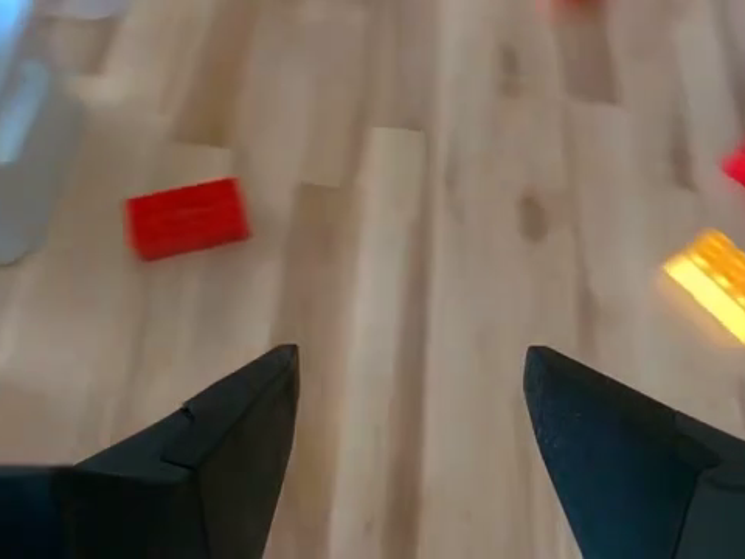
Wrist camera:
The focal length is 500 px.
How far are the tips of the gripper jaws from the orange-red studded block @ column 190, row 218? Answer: Roughly 0.207 m.
